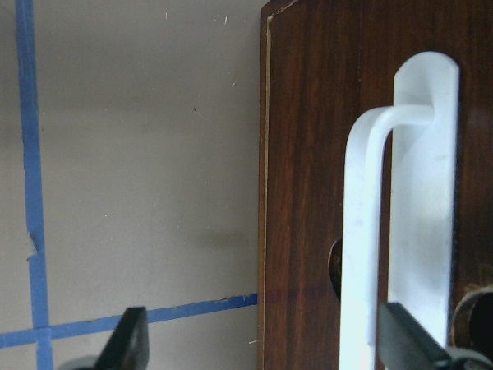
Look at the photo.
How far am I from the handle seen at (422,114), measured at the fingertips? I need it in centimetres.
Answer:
About 10.2 centimetres.
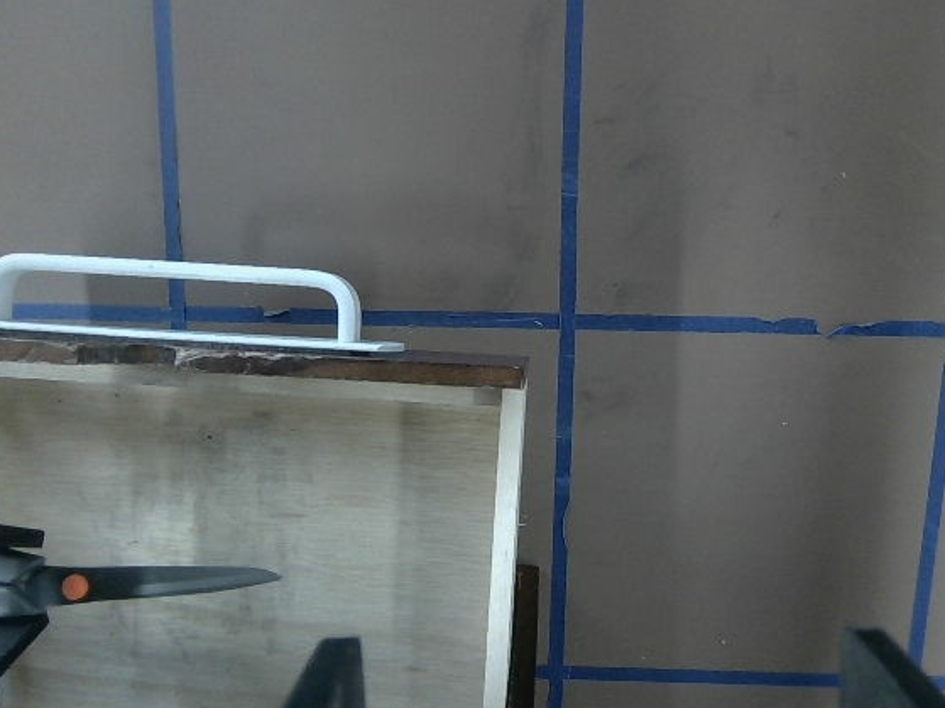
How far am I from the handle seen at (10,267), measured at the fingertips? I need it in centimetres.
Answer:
About 32.3 centimetres.
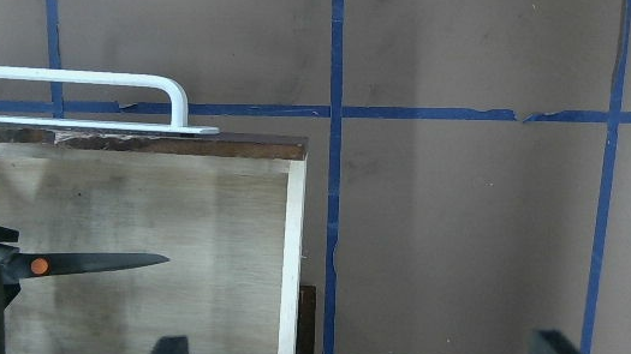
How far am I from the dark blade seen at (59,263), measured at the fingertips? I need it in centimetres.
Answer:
About 25.7 centimetres.
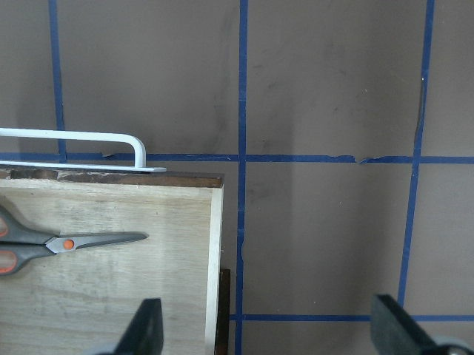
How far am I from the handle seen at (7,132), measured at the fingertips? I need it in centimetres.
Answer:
About 29.8 centimetres.
